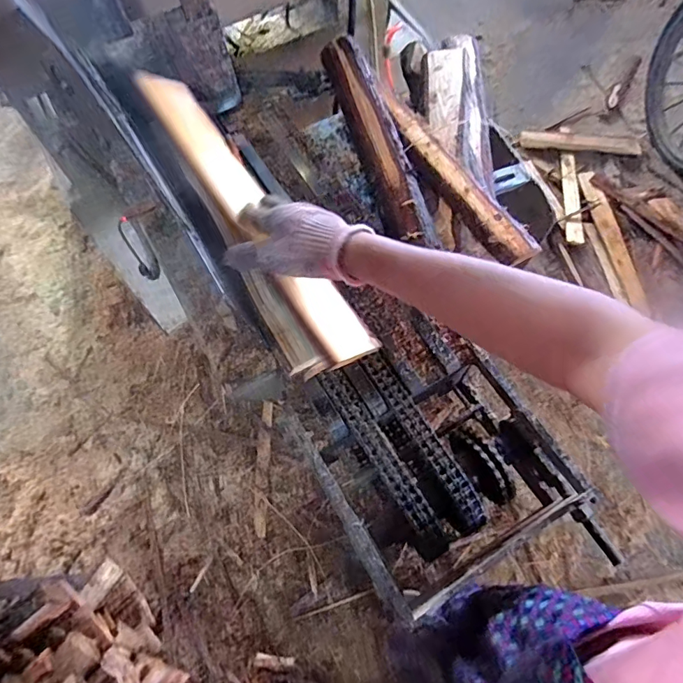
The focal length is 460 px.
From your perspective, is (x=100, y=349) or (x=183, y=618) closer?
(x=183, y=618)

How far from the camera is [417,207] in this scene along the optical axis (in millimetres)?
673

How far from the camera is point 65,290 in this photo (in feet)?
5.555

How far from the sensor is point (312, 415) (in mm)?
606

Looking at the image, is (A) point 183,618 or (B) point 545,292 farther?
(A) point 183,618

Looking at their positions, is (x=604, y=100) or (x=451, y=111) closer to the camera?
(x=451, y=111)

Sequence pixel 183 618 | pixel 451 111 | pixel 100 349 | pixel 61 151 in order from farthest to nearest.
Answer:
pixel 100 349, pixel 183 618, pixel 61 151, pixel 451 111

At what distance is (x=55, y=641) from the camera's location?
867 mm

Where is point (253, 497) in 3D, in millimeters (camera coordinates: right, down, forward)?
(-260, 459, 1365)

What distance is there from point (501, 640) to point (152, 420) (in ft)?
4.042

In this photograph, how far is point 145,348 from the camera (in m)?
1.543

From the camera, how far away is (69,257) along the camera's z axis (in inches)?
68.86

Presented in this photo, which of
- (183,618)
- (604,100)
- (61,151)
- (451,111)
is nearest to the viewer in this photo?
(451,111)

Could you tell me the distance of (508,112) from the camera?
2033 mm

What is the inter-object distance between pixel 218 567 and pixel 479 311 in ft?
3.966

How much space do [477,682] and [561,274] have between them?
1470 mm

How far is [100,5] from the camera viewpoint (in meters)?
0.596

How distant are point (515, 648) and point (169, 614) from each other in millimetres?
1091

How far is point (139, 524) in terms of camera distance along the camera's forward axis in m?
1.340

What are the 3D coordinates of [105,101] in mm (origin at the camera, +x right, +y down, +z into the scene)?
(-341, -348, 672)

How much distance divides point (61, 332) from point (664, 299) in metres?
2.113

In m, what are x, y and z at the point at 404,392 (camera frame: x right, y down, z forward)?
(0.083, 0.068, 0.619)

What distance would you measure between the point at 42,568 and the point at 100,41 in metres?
1.324
